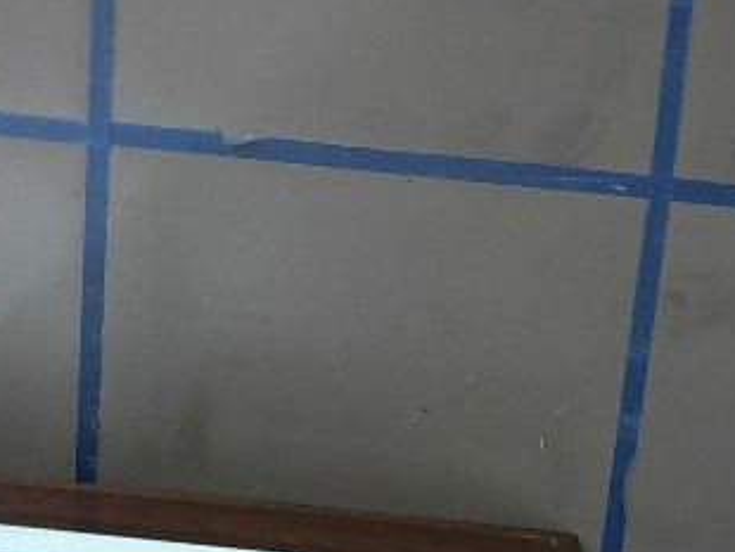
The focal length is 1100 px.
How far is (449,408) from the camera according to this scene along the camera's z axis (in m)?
0.48

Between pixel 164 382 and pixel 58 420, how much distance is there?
0.05 m

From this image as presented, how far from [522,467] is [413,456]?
1.92 inches

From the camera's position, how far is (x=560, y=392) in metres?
0.47

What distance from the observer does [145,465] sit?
50.2 cm

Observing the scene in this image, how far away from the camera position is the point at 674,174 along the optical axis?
45.8 cm

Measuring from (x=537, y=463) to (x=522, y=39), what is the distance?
18.2cm

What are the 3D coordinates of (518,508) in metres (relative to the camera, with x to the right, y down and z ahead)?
(0.067, 0.104, 0.482)

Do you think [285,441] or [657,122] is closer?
[657,122]

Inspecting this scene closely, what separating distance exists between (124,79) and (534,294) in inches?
7.71

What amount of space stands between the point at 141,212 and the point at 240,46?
3.26 inches

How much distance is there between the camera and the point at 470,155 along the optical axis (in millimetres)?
468

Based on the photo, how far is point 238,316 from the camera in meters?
0.49

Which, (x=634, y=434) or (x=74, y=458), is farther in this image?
(x=74, y=458)

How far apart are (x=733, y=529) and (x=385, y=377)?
16.9 centimetres

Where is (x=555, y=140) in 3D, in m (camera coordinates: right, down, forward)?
(0.079, -0.057, 0.463)

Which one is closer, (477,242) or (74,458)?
(477,242)

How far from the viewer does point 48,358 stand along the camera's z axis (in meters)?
0.50

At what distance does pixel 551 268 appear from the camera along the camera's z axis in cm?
46.9

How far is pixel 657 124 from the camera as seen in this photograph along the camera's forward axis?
1.500ft

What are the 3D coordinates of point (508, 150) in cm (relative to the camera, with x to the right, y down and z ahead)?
(6.0, -5.3, 46.6)
